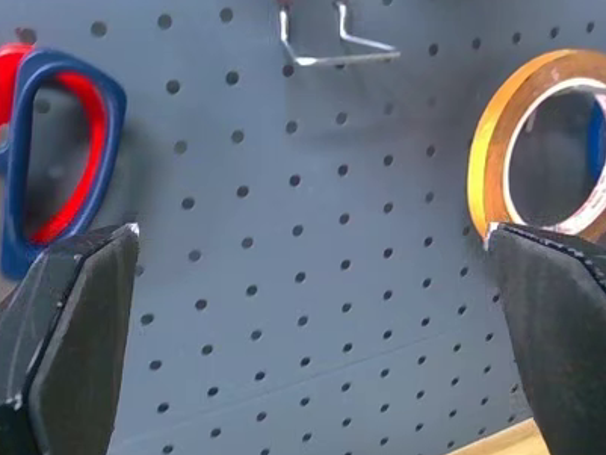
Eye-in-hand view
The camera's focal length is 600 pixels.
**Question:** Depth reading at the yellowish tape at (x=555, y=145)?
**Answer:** About 33.3cm.

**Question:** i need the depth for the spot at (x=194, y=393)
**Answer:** It's roughly 30.5cm from the lens.

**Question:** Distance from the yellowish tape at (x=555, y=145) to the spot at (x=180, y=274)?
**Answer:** Around 21.4cm.

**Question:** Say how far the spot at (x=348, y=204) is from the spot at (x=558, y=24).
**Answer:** Roughly 14.8cm.

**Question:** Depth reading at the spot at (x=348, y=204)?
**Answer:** 30.0cm, roughly.

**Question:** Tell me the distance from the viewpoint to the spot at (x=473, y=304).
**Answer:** Around 37.1cm.

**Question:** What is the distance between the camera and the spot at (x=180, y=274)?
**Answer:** 27.3cm or so.

